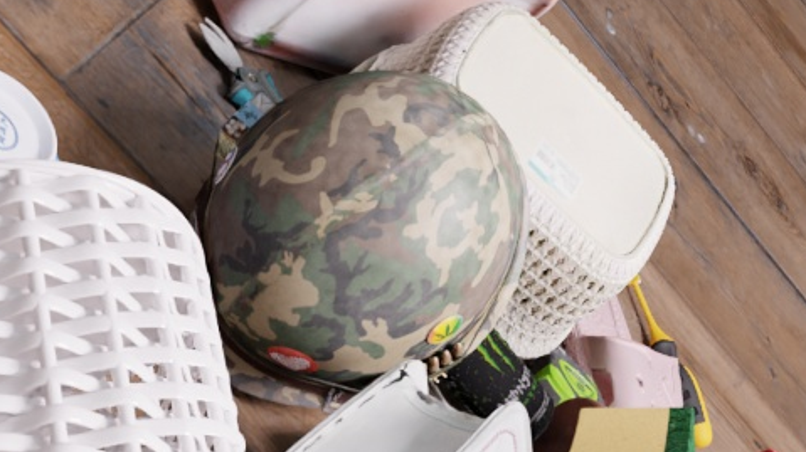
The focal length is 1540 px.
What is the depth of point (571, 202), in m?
1.031
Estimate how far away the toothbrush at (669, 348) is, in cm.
136.5
